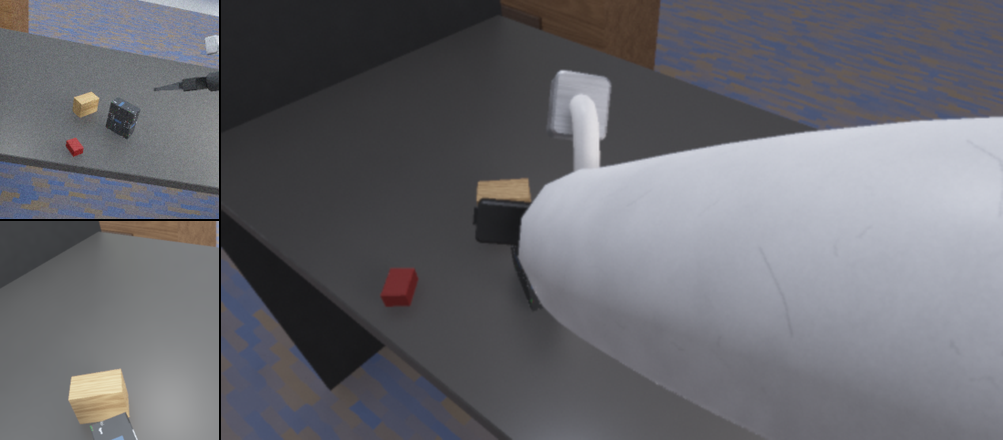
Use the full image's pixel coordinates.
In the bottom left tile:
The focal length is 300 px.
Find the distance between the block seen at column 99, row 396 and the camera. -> 363 mm
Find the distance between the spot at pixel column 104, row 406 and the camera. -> 375 mm
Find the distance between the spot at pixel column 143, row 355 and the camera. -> 476 mm
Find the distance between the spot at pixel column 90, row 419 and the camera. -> 392 mm
